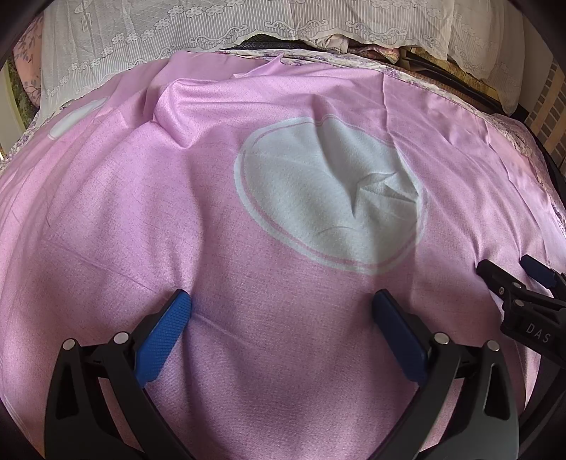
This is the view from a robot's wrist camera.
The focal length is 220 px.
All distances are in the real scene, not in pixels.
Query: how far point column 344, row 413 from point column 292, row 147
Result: Approximately 18.1 centimetres.
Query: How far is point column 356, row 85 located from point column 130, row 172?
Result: Approximately 35.8 centimetres.
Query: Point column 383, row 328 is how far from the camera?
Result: Approximately 8.7 centimetres.
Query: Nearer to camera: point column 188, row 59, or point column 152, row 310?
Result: Point column 152, row 310.
